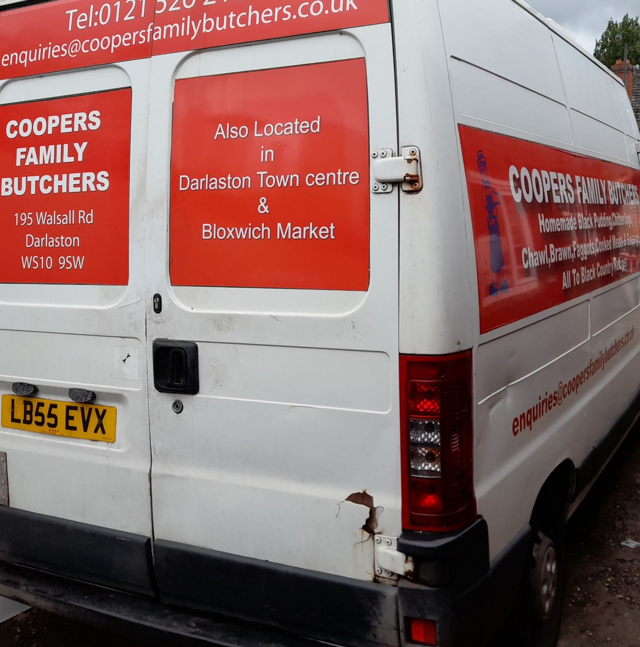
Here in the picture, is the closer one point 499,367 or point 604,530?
point 499,367

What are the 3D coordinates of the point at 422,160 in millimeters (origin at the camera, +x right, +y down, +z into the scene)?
(290, -460, 2151)

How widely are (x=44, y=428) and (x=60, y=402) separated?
125mm

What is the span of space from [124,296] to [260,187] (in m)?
0.64

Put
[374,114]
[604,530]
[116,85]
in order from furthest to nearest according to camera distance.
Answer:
[604,530] → [116,85] → [374,114]

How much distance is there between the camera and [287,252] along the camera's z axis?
2340 millimetres

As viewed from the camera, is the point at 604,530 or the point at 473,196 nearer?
the point at 473,196

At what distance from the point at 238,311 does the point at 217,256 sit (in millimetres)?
193

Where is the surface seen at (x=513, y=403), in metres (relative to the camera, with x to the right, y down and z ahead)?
(0.66, 0.27, 2.64)

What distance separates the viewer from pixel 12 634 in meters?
3.50

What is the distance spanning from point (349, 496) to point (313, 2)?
1506 mm

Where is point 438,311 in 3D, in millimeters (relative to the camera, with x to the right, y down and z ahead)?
(335, -34, 2171)

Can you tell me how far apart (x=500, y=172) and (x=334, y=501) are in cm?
121

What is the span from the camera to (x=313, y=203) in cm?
230

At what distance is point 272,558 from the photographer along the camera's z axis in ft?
8.07

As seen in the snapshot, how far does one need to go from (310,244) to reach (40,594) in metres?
1.68

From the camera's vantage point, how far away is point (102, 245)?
2.66 m

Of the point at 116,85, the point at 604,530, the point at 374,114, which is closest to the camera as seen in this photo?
the point at 374,114

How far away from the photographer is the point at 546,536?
10.2ft

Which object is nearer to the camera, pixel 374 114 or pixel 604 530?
pixel 374 114

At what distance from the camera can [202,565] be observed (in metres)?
2.54

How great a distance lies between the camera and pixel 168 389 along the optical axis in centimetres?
256

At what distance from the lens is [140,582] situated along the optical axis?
2.67 meters
